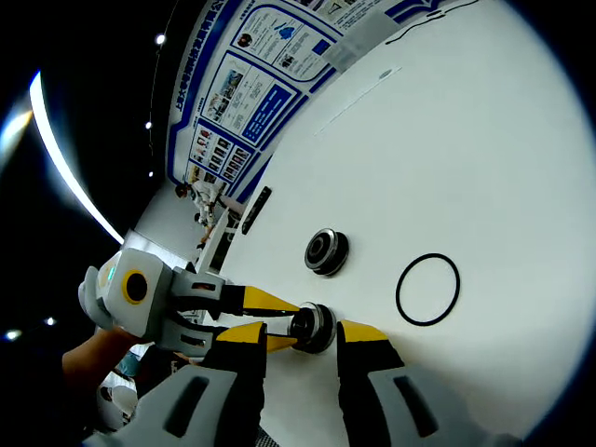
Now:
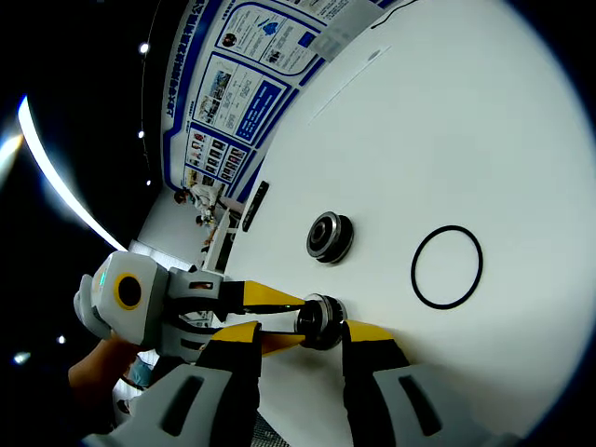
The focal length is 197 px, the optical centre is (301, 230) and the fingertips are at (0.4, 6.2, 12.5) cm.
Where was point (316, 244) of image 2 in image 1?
[313, 257]
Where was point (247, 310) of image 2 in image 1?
[245, 312]
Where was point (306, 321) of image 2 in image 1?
[299, 326]
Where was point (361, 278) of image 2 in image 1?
[352, 292]
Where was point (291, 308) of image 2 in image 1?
[285, 313]
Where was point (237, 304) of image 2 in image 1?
[237, 306]
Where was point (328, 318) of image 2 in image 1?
[319, 324]
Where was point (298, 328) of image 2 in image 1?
[291, 332]
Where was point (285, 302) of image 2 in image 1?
[281, 307]
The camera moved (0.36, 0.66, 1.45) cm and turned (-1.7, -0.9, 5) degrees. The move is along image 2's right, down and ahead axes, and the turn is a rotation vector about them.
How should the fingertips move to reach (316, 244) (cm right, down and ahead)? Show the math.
Same point in image 1: (313, 257)
Lens distortion: small
With the camera's turn undone = (313, 257) rotated by (1.7, 0.9, -5) degrees = (318, 250)
Parallax in y = 250 - 244 = 6 px, too small to triangulate
Depth ~ 16.4 cm
Right of the camera = (x - centre x) * depth / focal length = (316 - 301) * 16.4 / 197 = 1.2 cm
Down from the camera = (y - centre y) * depth / focal length = (244 - 230) * 16.4 / 197 = 1.2 cm
Offset = (right, down, depth) - fingertips = (1.2, 1.2, 16.4) - (0.4, 6.2, 12.5) = (0.8, -5.0, 3.9) cm
Would closing now pinch that exact spot? no
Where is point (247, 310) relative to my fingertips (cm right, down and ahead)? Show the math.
Same point in image 1: (245, 312)
Lens distortion: small
With the camera's turn undone = (245, 312) rotated by (1.7, 0.9, -5) degrees = (256, 309)
Parallax in x = 256 - 247 = 9 px, too small to triangulate
Depth ~ 13.9 cm
Right of the camera ~ -4.2 cm
Down from the camera ~ 6.2 cm
Offset = (right, down, depth) - fingertips = (-4.2, 6.2, 13.9) - (0.4, 6.2, 12.5) = (-4.6, 0.0, 1.4) cm
Would closing now pinch that exact spot? maybe
